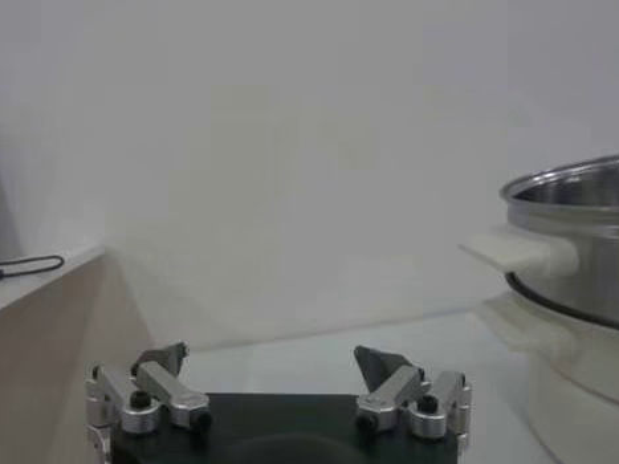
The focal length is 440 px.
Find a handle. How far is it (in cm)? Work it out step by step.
Position in the image: (520, 251)
Edge pixels: (467, 240), (577, 265)
Size in the image = √((577 − 467)² + (265 − 240)²) = 113 px
Actual size ≈ 7.8 cm
Distance from the camera = focal length × actual size ÷ size in the image = 440 × 7.8 ÷ 113 = 30.4 cm
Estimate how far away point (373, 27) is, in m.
0.596
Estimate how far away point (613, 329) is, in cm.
25.7
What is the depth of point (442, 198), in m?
0.624
